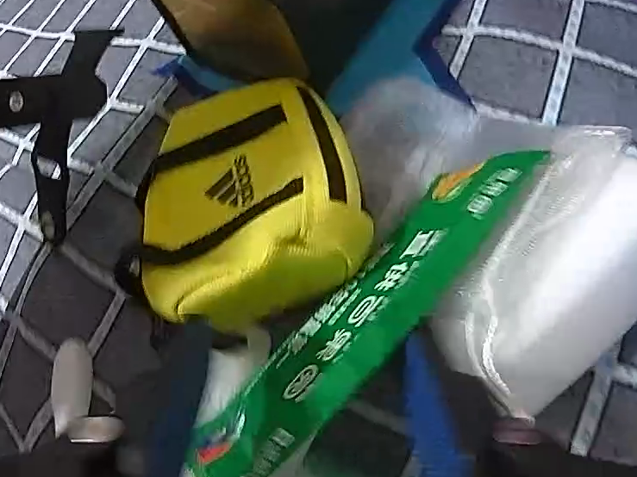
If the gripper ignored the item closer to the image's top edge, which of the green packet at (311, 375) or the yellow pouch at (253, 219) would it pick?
the green packet
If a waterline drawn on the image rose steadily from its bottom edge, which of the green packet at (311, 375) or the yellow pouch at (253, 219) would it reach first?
the green packet
